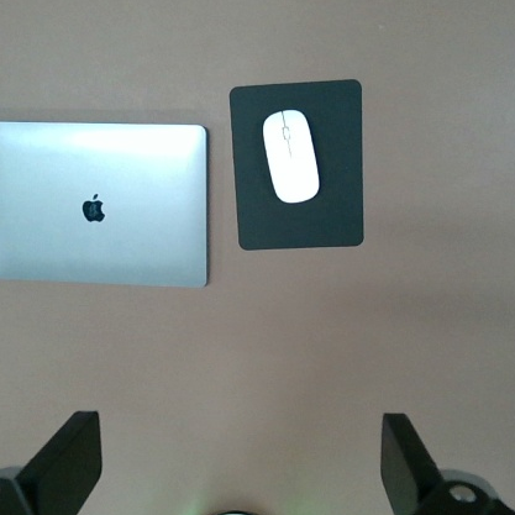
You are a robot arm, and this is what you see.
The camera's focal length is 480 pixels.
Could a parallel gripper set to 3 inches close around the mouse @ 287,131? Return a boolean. True
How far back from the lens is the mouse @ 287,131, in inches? 23.0 inches.
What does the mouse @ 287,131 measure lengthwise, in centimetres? 11.4 centimetres.
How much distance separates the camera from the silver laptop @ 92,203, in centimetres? 63.2 centimetres.
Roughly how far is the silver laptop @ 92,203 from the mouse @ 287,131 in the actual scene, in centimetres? 27.3 centimetres.
